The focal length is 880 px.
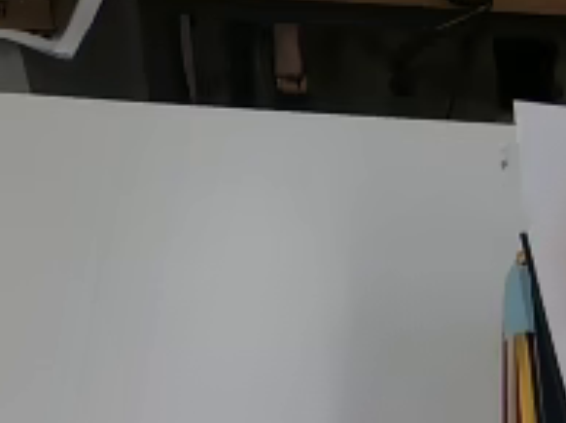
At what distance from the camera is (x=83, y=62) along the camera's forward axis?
5.404ft

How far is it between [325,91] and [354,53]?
19.3 cm

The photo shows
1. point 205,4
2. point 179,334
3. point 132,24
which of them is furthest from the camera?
point 132,24

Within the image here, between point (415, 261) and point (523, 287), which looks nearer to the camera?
point (523, 287)

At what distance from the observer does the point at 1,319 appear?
0.576 m

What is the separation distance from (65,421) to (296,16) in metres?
0.835

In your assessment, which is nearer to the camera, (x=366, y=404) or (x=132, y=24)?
(x=366, y=404)

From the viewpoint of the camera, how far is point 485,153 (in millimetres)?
699

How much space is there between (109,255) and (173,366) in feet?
0.374

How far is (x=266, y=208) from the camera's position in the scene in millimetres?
654

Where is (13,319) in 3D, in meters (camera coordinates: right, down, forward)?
(-0.176, 0.071, 0.575)

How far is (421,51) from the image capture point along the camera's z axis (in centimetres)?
238.9

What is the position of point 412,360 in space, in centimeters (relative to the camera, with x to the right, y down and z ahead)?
(8.0, 9.2, 54.4)

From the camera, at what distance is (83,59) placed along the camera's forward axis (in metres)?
1.642

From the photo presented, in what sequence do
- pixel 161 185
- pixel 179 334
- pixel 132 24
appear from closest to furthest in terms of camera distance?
pixel 179 334 < pixel 161 185 < pixel 132 24

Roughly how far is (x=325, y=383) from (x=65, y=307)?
181 mm

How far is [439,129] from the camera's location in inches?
28.49

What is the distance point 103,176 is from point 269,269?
16.8 cm

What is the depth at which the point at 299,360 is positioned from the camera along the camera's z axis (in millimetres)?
545

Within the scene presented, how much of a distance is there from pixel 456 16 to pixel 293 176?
59.6cm

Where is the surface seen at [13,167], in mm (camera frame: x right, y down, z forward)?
(-213, -35, 697)

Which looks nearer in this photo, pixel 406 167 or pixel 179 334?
pixel 179 334

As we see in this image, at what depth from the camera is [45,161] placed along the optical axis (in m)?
0.701
